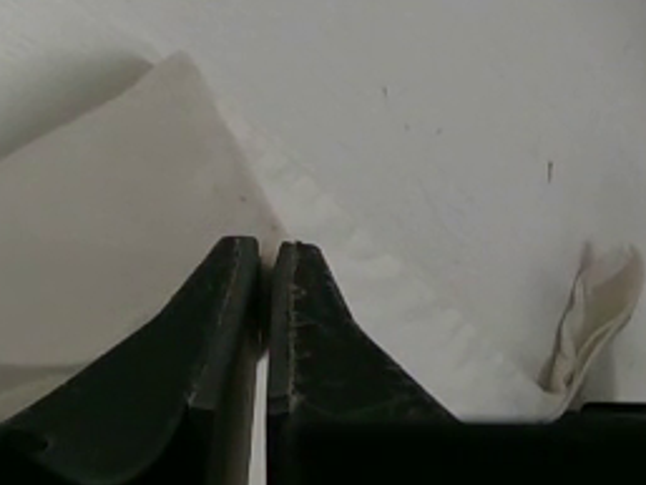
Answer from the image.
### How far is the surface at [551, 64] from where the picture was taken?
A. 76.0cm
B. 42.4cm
B.

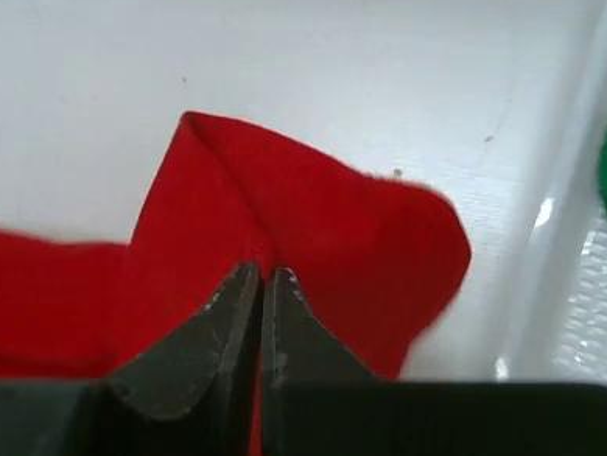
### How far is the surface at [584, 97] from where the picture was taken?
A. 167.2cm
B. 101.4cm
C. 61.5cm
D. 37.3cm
D.

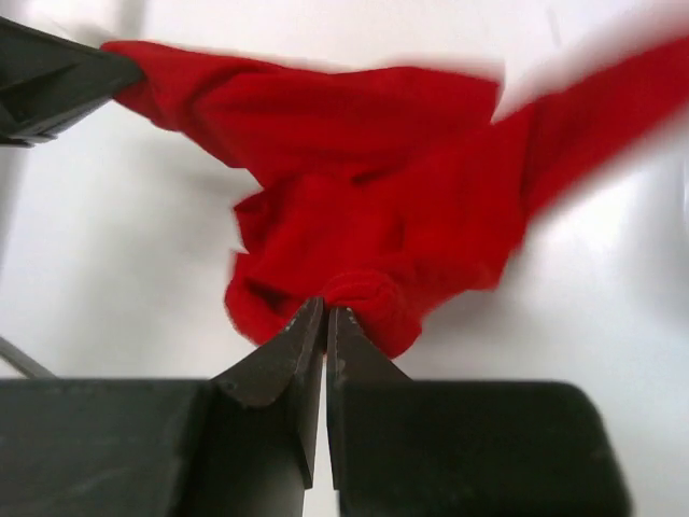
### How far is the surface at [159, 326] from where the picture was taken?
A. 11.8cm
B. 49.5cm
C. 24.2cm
B.

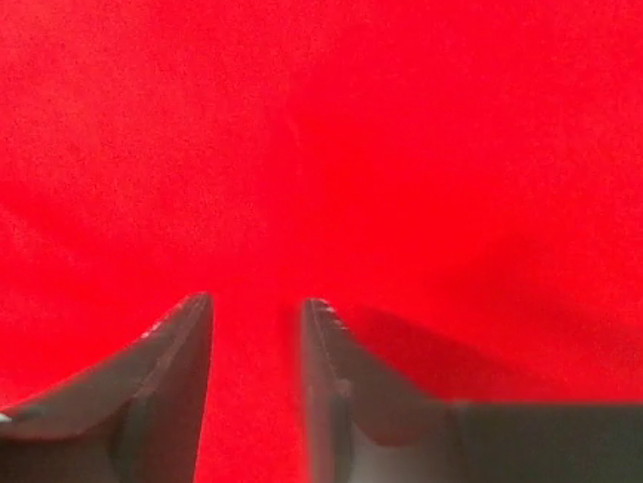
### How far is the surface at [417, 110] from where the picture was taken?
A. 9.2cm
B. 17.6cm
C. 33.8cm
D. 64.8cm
B.

